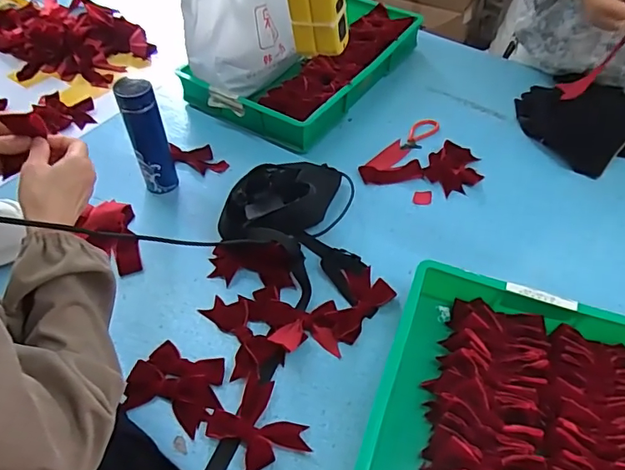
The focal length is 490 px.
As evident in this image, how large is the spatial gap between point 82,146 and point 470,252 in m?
0.664

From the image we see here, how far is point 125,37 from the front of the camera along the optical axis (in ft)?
4.274

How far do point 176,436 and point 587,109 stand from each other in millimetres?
1052

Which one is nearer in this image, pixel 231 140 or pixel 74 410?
pixel 74 410

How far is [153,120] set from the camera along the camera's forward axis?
2.826 feet

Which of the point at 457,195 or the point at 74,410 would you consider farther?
the point at 457,195

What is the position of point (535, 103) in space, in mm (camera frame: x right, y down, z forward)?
(512, -303, 1125)

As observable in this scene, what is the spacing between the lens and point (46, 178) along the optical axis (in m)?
0.468

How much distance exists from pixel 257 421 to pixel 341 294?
0.244 metres

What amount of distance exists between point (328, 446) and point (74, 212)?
0.436 metres

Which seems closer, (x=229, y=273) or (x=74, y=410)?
(x=74, y=410)

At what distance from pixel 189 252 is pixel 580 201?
750 mm

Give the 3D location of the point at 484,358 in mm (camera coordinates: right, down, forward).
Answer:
(246, 177, 695)

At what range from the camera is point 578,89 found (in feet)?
3.600

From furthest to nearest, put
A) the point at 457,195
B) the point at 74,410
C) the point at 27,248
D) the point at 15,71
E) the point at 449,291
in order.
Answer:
the point at 15,71 > the point at 457,195 > the point at 449,291 > the point at 27,248 > the point at 74,410

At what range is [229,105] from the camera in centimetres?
106.2

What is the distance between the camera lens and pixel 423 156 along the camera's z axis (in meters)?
1.023

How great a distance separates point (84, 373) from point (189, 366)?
0.989 feet

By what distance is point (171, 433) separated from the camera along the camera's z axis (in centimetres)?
66.1

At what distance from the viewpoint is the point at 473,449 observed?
61.9 centimetres

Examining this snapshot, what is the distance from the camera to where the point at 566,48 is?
3.728ft

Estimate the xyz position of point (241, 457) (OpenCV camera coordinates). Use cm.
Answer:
(-9.5, 29.7, 64.6)

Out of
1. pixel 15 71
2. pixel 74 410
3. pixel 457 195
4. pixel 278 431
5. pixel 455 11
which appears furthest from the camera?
pixel 455 11
